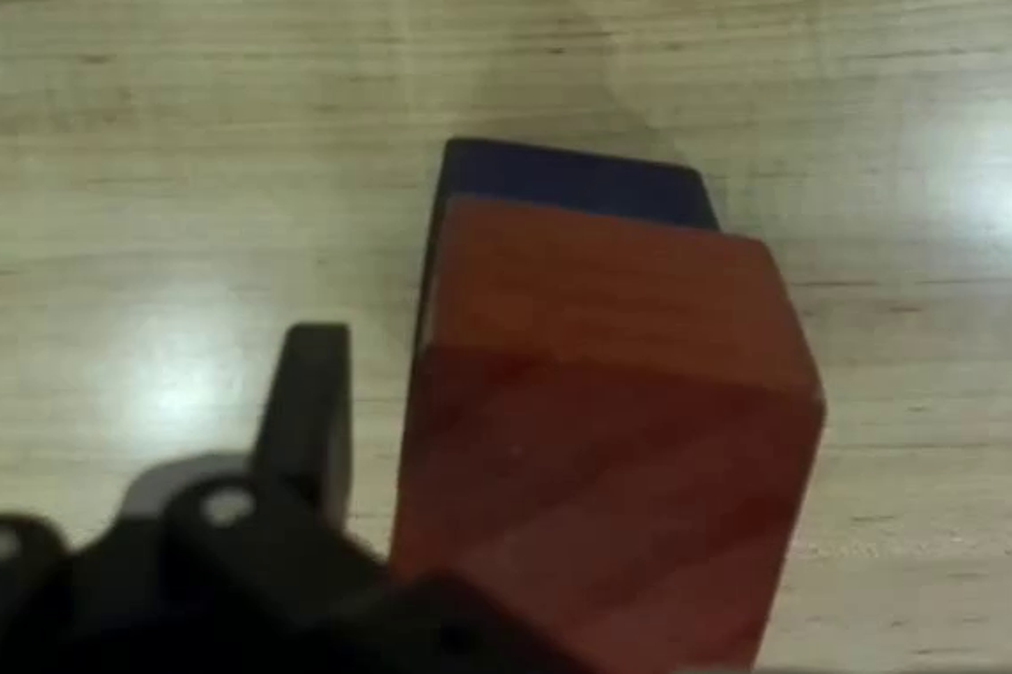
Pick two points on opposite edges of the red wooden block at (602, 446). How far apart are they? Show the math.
Real size ≈ 5.0 cm
Opposite edges: (407, 411), (804, 483)
Size in pixels = √((804 − 407)² + (483 − 411)²) = 403 px
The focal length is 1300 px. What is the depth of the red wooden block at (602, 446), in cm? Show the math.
Depth = focal length × real size ÷ size in pixels = 1300 × 5.0 ÷ 403 = 16.1 cm
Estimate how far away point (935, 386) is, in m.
0.265
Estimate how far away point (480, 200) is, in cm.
19.7
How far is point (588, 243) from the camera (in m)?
0.187
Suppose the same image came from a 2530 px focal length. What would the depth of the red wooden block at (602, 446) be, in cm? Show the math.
Depth = focal length × real size ÷ size in pixels = 2530 × 5.0 ÷ 403 = 31.4 cm
